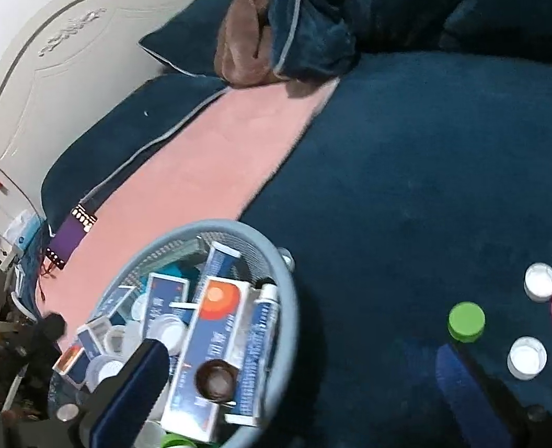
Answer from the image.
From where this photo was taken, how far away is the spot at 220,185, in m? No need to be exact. Approx. 0.53 metres
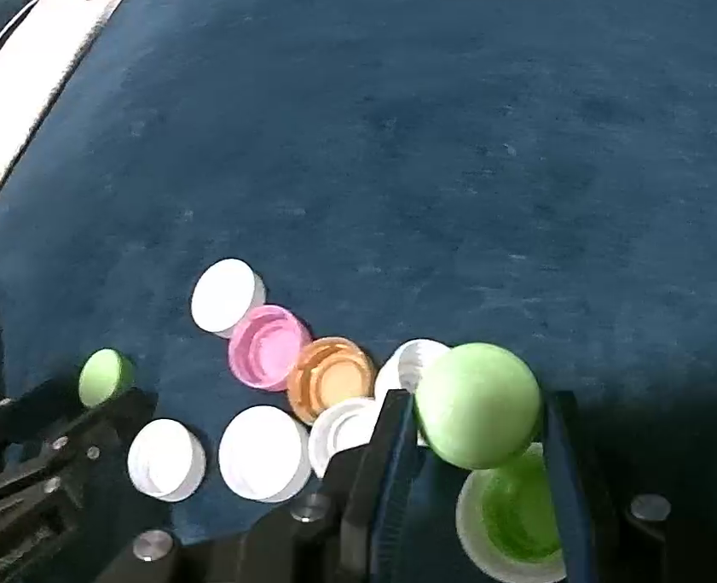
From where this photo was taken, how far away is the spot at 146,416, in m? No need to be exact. Approx. 0.21 metres
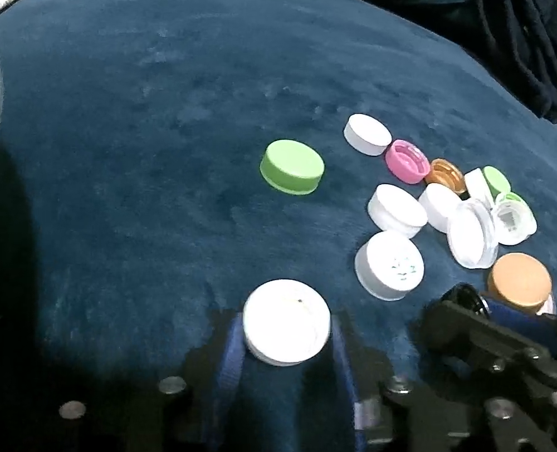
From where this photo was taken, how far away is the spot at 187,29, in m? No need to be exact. Approx. 0.25 metres
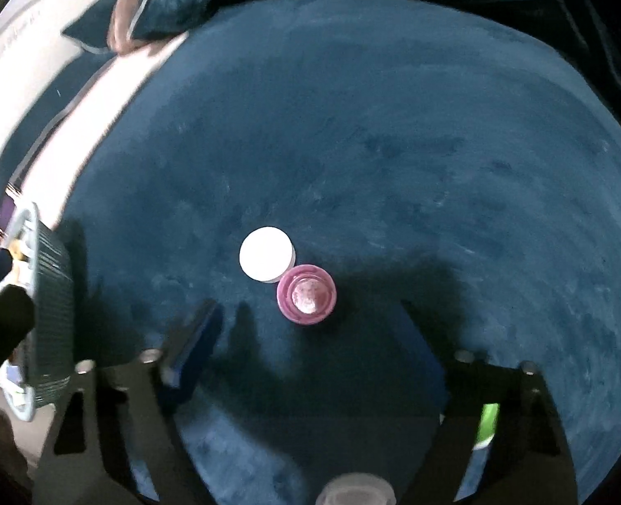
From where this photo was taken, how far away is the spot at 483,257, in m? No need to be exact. Approx. 0.12 metres
